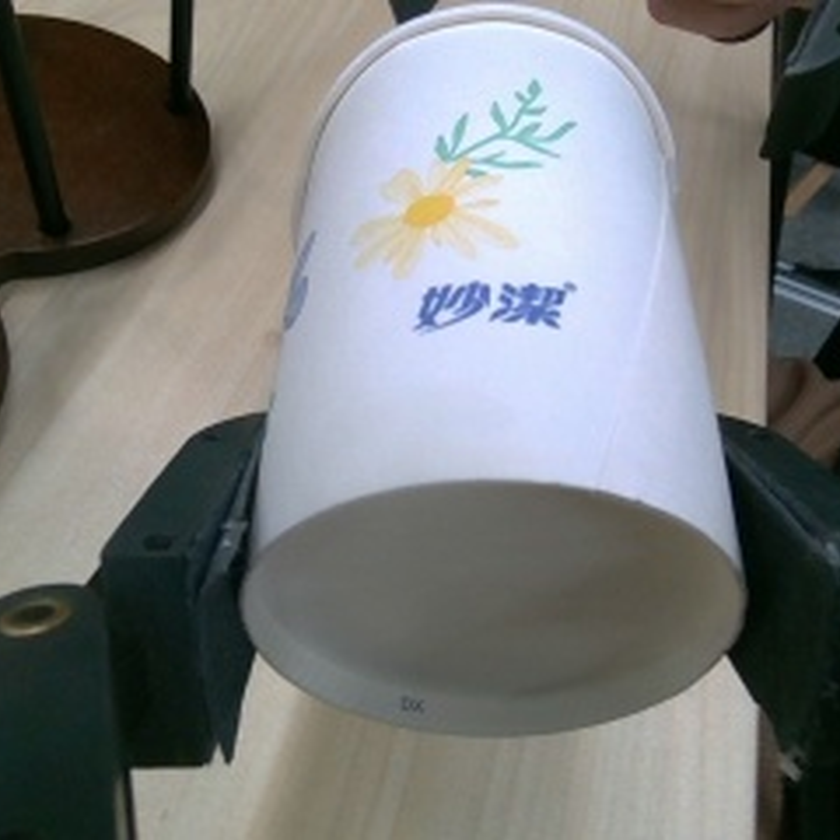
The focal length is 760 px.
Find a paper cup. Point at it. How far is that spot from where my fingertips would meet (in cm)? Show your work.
Where the fingertips would meet: at (475, 463), depth: about 11.2 cm
Paper cup: at (495, 593), depth: about 7.0 cm
Forward = object depth - fingertip depth = 7.0 - 11.2 = -4.2 cm
Right of the fingertips: about -0.2 cm
Down from the fingertips: about 0.9 cm
Straight-line distance = sqrt(forward^2 + right^2 + down^2) = sqrt((-4.2)^2 + (-0.2)^2 + 0.9^2) = 4.3 cm
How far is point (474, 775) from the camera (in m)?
0.163
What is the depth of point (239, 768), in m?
0.154
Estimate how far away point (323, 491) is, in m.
0.062
